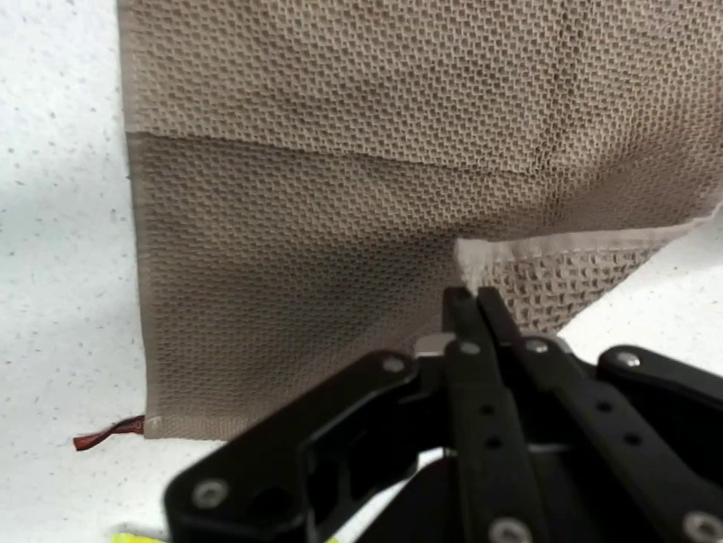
Operator: What distance is the spot at column 599, row 133 from the camera at? Answer in a sentence.
Robot: It's about 32.4cm away.
Operator: What distance is the spot at column 59, row 159 from the camera at? Answer in a sentence.
Robot: It's about 27.0cm away.
Operator: What distance is the spot at column 24, row 394 from the camera at? Answer in a sentence.
Robot: It's about 32.4cm away.
Operator: What distance is the spot at column 698, row 363 from the camera at? Answer in a sentence.
Robot: It's about 43.8cm away.
Operator: What distance is the spot at column 675, row 470 from the camera at? Answer in a sentence.
Robot: It's about 8.0cm away.
Operator: What distance is the spot at column 257, row 91 from the camera at? Answer in a sentence.
Robot: It's about 27.2cm away.
